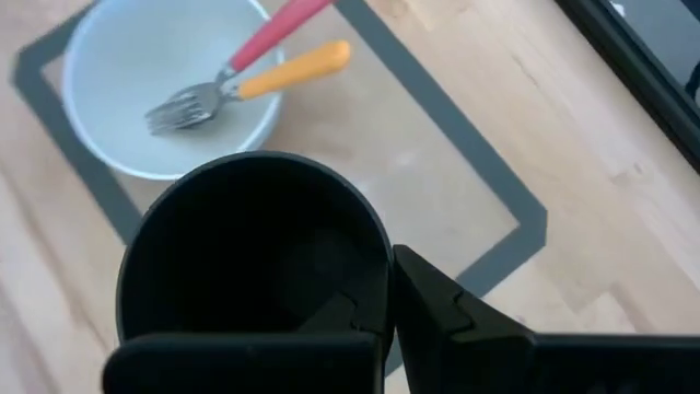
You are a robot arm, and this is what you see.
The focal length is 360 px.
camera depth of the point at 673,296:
28 cm.
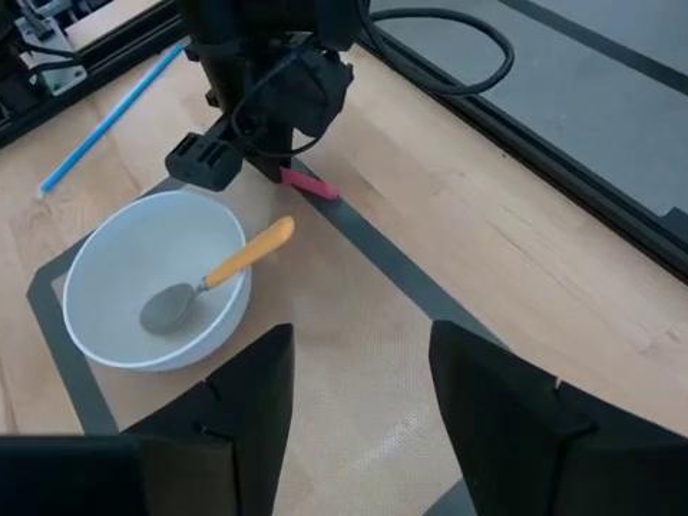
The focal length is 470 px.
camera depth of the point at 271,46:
33 cm.
